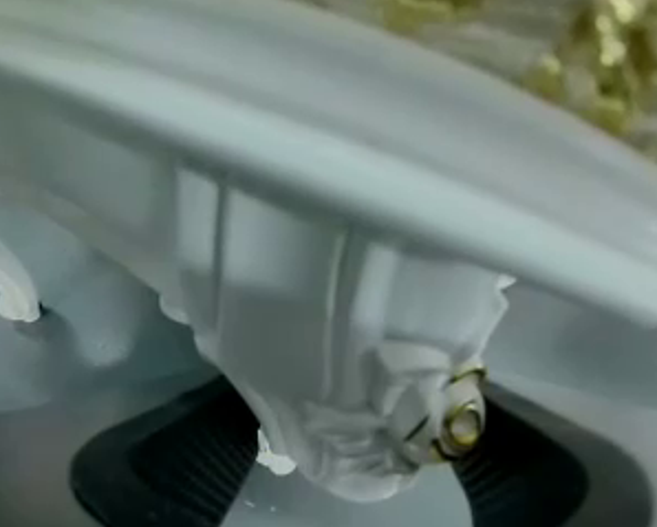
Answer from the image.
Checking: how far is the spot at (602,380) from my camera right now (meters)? ~0.404m
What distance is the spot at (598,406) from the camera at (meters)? ~0.389m
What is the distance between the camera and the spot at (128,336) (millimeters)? ~363mm
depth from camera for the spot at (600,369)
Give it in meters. ~0.411m
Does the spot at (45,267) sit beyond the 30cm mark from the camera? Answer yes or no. Yes
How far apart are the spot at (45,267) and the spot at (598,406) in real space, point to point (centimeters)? ~78.2cm
